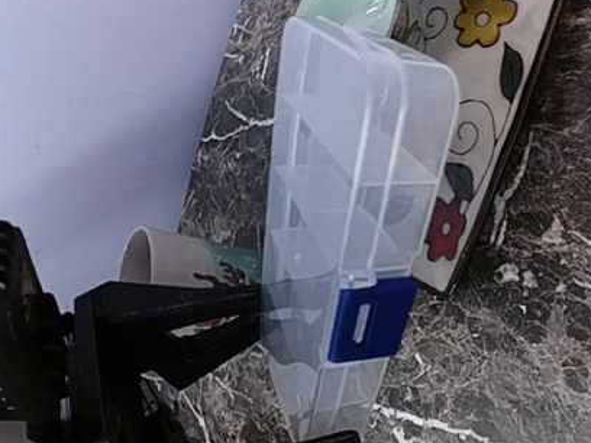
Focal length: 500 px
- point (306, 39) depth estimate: 13.3 centimeters.
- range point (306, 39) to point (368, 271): 6.7 centimeters.
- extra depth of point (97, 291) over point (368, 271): 7.3 centimeters.
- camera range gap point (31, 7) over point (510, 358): 30.1 centimeters.
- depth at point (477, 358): 26.6 centimeters.
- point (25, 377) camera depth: 10.7 centimeters.
